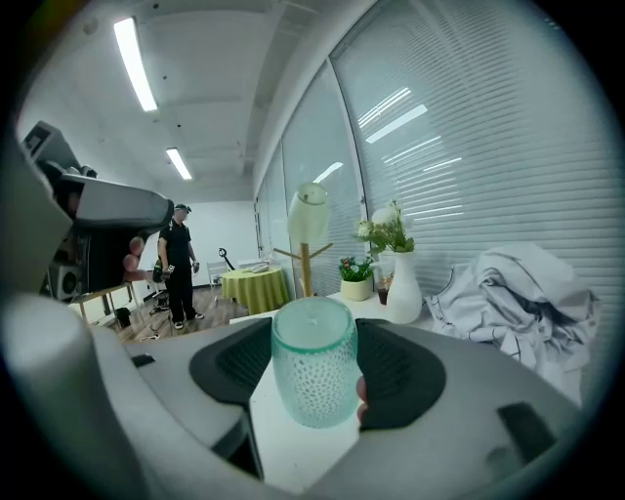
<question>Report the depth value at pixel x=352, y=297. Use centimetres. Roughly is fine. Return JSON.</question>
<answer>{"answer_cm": 58}</answer>
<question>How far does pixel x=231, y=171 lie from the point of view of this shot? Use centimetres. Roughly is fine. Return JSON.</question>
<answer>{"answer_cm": 367}</answer>
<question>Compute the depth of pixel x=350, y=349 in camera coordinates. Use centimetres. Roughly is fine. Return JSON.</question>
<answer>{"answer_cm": 8}</answer>
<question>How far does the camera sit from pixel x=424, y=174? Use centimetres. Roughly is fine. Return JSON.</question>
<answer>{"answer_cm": 40}</answer>
